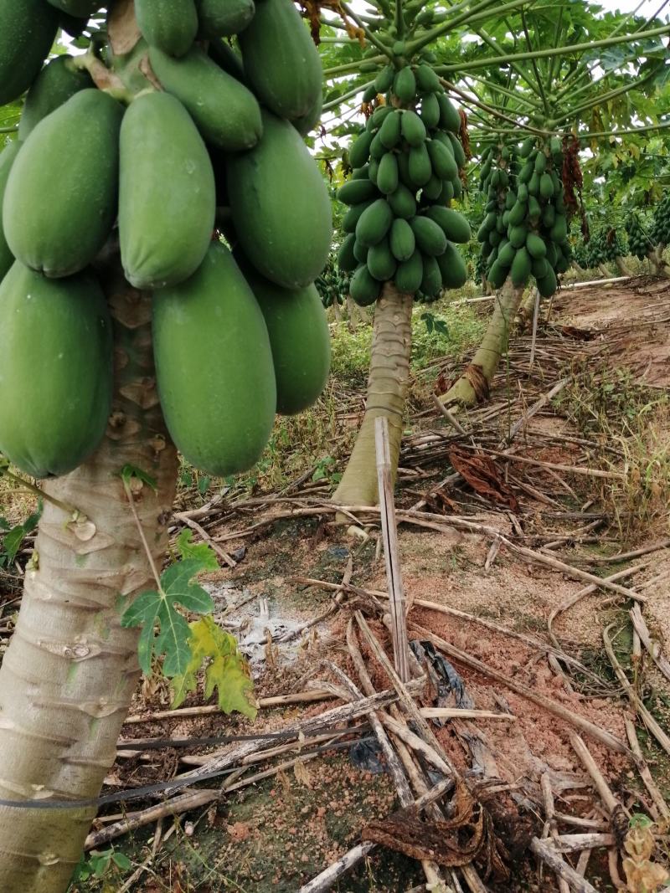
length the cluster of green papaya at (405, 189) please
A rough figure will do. 2 ft
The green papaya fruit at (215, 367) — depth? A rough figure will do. 3 ft
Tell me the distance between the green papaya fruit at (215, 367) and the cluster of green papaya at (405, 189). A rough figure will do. 6 ft
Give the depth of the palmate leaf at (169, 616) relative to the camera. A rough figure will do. 4 ft
